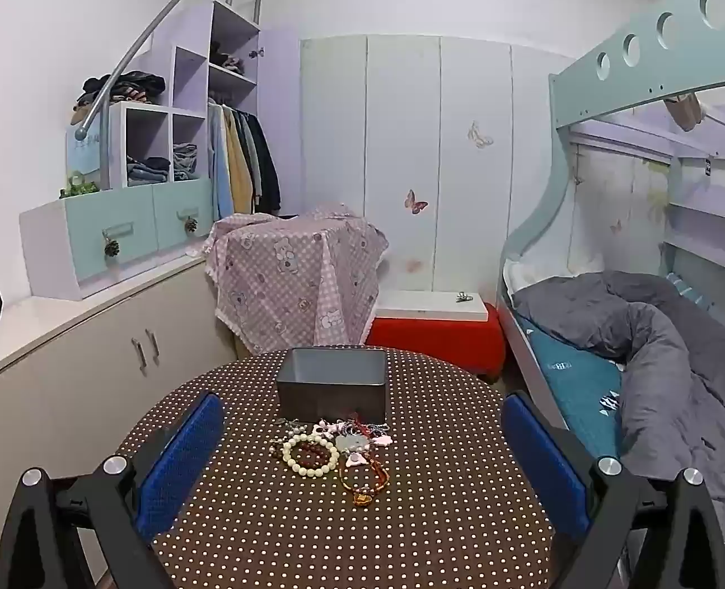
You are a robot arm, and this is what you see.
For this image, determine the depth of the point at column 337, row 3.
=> 1.455 metres.
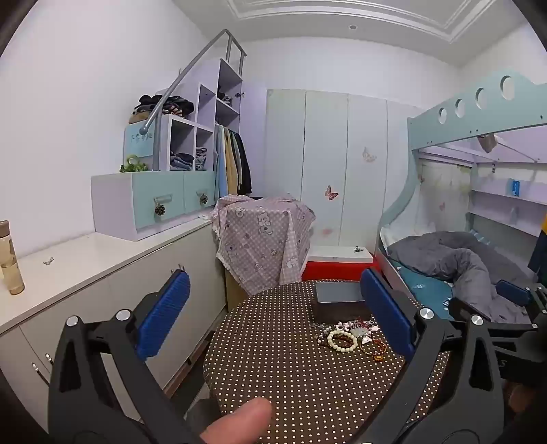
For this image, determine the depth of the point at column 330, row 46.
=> 1.605 metres.
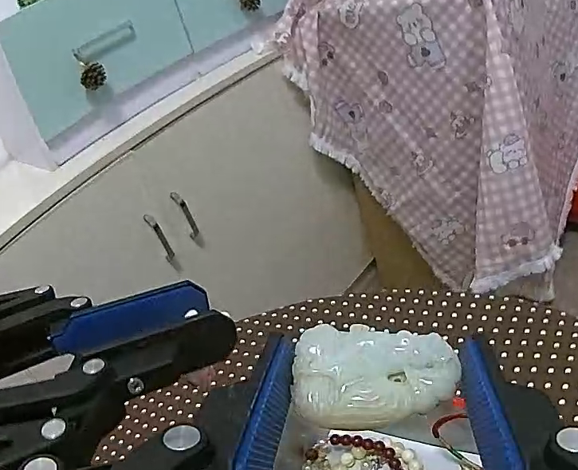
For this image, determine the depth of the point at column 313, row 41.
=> 1.007 metres.
